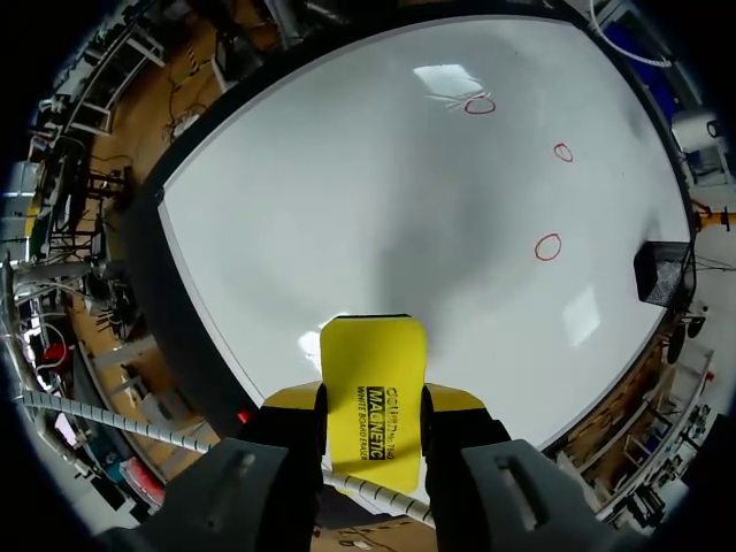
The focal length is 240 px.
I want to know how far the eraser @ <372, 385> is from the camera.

around 3.8 inches

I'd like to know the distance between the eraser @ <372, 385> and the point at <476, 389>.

around 6.8 inches

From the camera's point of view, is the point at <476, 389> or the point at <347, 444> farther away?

the point at <476, 389>

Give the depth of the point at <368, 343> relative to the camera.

around 3.9 inches

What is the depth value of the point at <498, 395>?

around 8.5 inches

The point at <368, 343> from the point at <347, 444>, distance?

around 2.0 inches

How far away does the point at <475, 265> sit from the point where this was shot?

around 8.0 inches

